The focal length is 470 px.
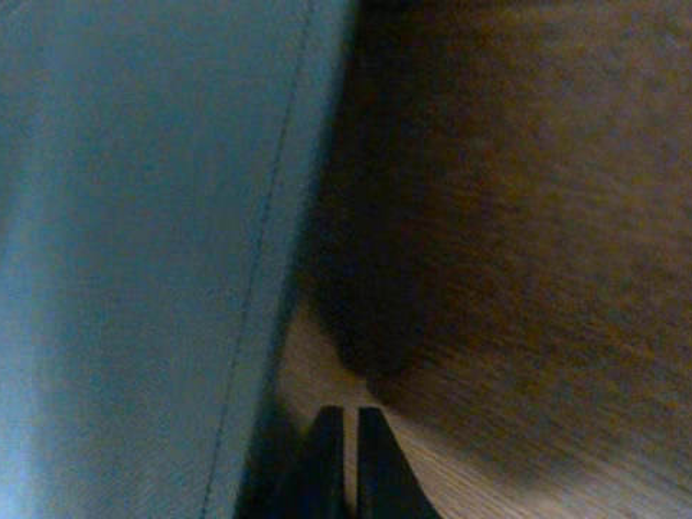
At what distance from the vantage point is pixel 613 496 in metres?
0.075

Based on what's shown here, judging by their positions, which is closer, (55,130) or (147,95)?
(147,95)

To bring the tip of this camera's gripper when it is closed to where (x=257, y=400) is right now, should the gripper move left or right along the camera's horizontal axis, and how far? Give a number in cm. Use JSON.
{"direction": "left", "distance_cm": 1.8}

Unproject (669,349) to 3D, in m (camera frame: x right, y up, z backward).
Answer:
(0.045, -0.012, -0.064)

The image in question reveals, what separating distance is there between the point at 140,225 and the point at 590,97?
0.316ft

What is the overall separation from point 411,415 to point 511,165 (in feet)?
0.194

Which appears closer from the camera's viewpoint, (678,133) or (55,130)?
(678,133)

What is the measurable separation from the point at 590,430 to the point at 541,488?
18 mm

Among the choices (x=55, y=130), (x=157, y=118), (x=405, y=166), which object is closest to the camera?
(x=405, y=166)

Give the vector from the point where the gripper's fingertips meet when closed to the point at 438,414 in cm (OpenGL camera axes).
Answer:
(1.9, 0.2, -0.2)

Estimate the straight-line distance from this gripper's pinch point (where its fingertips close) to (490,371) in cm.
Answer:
3.1

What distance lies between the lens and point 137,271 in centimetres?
11.2

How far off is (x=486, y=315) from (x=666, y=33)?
0.048 meters

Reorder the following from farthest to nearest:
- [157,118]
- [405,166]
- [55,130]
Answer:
[55,130] → [157,118] → [405,166]

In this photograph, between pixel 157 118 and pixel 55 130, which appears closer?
pixel 157 118

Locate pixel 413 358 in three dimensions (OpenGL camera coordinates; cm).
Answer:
(1.4, -2.1, -9.8)

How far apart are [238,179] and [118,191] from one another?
0.043 m

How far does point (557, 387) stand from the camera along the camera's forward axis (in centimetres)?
7.7

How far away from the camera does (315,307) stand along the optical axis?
0.384ft

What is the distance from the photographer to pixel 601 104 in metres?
0.061

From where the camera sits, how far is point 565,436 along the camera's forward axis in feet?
0.257

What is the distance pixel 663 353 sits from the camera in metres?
0.064

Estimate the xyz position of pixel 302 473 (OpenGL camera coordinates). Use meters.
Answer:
(-0.006, -0.030, -0.066)

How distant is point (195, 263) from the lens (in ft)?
0.329

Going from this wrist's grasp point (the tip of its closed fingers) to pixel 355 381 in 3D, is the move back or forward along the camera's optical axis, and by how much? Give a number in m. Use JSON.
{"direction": "forward", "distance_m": 0.019}

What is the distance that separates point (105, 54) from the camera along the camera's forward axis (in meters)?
0.119

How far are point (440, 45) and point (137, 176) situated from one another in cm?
7.6
